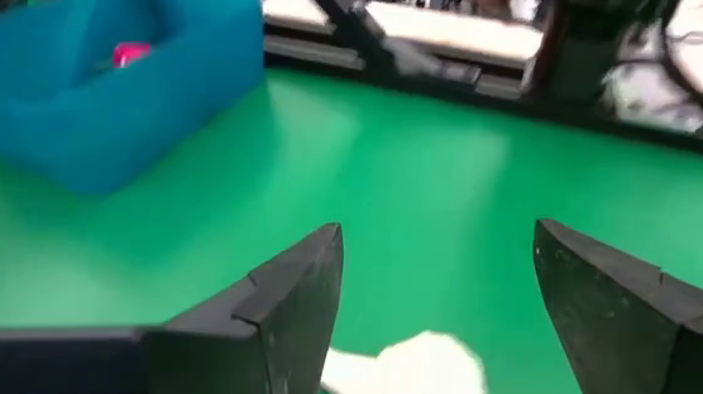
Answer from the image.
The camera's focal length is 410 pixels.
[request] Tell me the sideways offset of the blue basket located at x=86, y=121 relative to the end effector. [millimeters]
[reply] Something like 167 millimeters to the left.
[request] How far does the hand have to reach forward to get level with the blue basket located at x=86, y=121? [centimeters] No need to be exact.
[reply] Still 11 centimeters.
